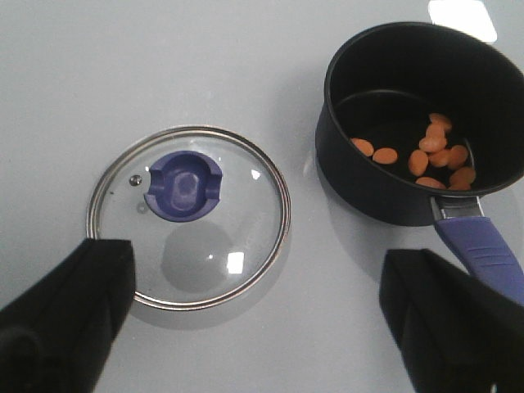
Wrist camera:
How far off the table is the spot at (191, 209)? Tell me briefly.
Relative to the table, the height of the spot at (191, 209) is 5.4 centimetres.
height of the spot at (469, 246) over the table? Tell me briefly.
Relative to the table, the height of the spot at (469, 246) is 8.5 centimetres.
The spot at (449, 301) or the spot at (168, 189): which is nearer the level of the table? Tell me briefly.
The one that's lower is the spot at (168, 189).
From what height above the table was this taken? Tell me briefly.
The lens's height over the table is 33.1 centimetres.
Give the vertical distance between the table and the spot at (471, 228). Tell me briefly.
The spot at (471, 228) is 8.1 centimetres above the table.
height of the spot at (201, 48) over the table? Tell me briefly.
Measured up from the table, the spot at (201, 48) is at 0.0 centimetres.
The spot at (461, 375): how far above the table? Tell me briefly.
Measured up from the table, the spot at (461, 375) is at 25.6 centimetres.
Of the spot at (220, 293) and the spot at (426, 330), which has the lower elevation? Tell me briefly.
Of the spot at (220, 293) and the spot at (426, 330), the spot at (220, 293) is lower.
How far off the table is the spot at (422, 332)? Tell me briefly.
Measured up from the table, the spot at (422, 332) is at 24.9 centimetres.
